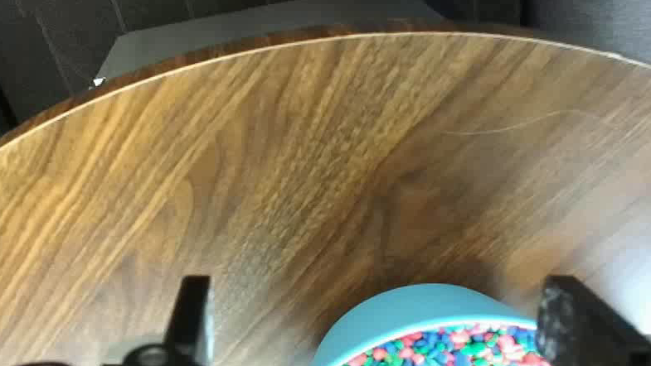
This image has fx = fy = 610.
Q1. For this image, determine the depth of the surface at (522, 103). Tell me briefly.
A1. 11.4 in or so.

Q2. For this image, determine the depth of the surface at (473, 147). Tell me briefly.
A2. 11.7 in or so.

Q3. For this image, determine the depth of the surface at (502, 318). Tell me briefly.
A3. 11.2 in or so.

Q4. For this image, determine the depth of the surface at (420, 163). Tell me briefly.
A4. 11.8 in or so.

